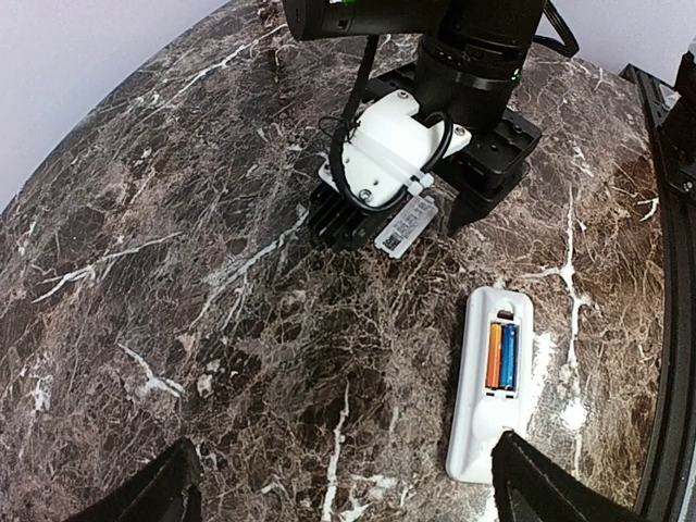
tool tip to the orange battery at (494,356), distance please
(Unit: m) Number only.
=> 0.162
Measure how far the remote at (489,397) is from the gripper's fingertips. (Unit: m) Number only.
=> 0.149
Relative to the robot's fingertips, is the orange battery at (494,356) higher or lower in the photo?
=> higher
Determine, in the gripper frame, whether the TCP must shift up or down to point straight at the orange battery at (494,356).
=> down
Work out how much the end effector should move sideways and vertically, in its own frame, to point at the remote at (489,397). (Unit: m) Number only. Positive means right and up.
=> (0.090, -0.073)
